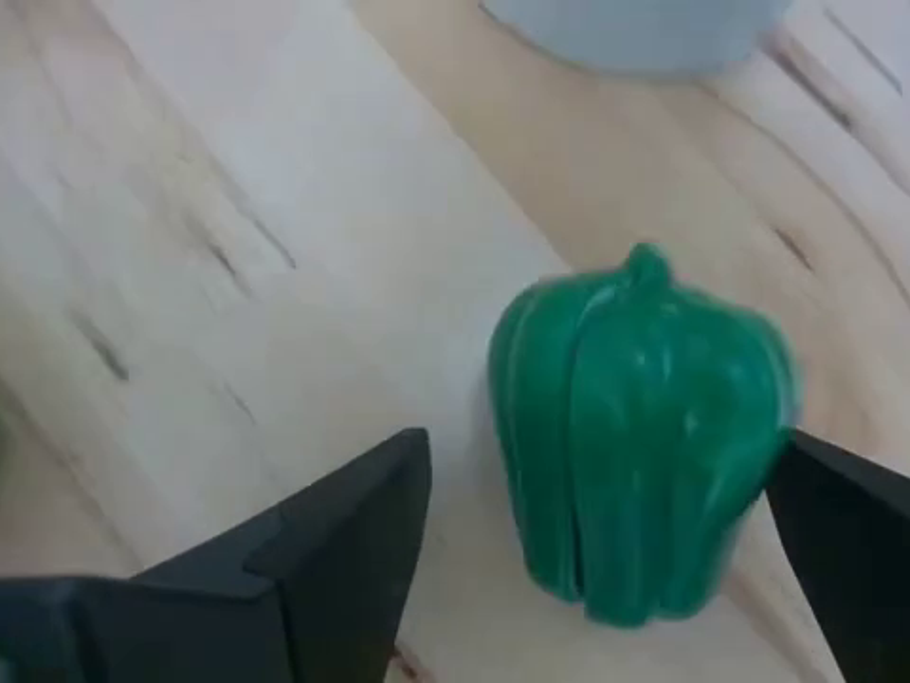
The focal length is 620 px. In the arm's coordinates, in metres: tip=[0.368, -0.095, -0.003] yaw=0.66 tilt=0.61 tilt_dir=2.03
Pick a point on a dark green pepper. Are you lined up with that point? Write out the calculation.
Dark green pepper: at (637, 456)
Where the gripper would land if it went straight down: (601, 450)
Error right in the image ≈ -0.002 m
Error up in the image ≈ -0.002 m
Image right, in the arm's axes = (cos(yaw), sin(yaw)) = (cos(0.66), sin(0.66)) = (0.790, 0.613)
Image up, in the arm's axes = (-sin(yaw), cos(yaw)) = (-0.613, 0.790)
Move = error right · image right + error up · image up = -0.002 · (0.790, 0.613) + (-0.002) · (-0.613, 0.790) = (0.000, -0.003) m
New position = tip + move = (0.368, -0.095) + (0.000, -0.003) = (0.368, -0.098) m
Length of the move = √(0.000² + (-0.003)²) = 0.003 m
Lined up (within 0.02 m)? 0.003 < 0.02, so yes
